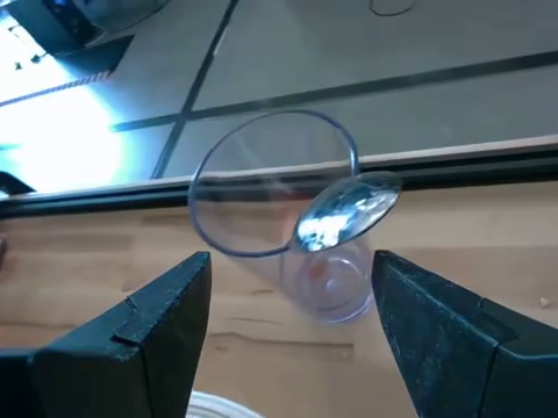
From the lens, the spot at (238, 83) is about 79.8 inches away.
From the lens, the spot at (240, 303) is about 12.5 inches away.
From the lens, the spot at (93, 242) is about 16.9 inches away.
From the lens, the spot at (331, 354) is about 10.6 inches away.
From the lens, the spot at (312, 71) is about 73.2 inches away.
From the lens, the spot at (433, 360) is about 3.1 inches away.
